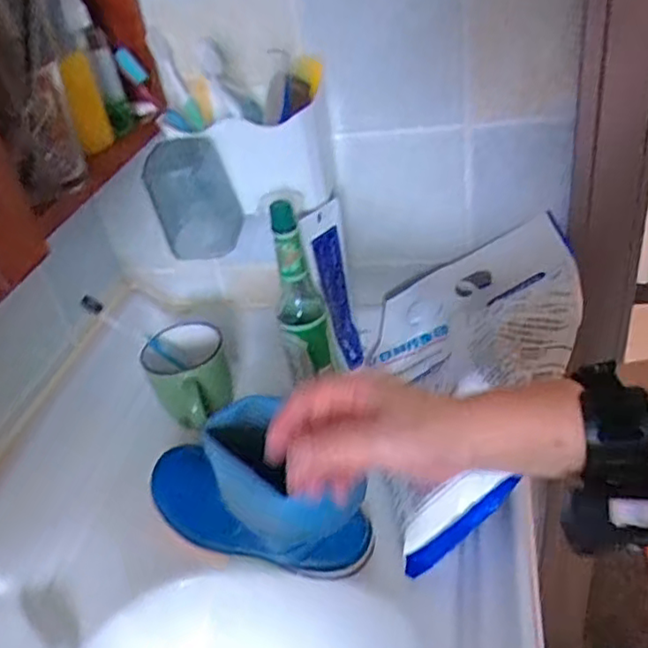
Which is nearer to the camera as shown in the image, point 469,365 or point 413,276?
point 469,365

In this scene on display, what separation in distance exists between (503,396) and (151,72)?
45.8 cm

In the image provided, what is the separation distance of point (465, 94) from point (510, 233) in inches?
5.91

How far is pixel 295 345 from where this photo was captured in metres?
0.609

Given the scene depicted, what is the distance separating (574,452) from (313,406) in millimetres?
147

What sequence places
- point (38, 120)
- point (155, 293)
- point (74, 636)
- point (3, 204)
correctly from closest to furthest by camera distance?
point (3, 204) < point (38, 120) < point (74, 636) < point (155, 293)

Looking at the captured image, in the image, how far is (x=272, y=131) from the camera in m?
0.544

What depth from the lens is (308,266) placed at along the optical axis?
1.951 ft

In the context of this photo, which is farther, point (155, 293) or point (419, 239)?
point (155, 293)

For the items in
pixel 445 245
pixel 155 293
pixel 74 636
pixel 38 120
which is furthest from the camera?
pixel 155 293

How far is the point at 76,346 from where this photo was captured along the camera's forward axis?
0.695m

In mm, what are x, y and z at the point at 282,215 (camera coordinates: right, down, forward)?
(-36, -93, 545)

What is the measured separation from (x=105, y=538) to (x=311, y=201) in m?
0.399

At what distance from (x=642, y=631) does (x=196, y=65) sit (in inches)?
48.79

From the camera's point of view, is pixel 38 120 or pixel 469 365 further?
pixel 469 365

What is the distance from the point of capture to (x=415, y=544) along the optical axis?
1.669 feet

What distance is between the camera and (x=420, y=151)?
0.626m

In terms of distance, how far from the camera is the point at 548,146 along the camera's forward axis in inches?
25.41

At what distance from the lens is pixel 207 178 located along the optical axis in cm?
57.8

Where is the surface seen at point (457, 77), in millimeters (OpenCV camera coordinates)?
(129, -238, 611)

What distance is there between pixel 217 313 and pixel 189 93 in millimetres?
269

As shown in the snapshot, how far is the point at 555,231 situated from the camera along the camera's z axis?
633mm

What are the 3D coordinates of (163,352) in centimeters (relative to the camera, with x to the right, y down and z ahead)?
(-17.1, 3.1, 67.6)
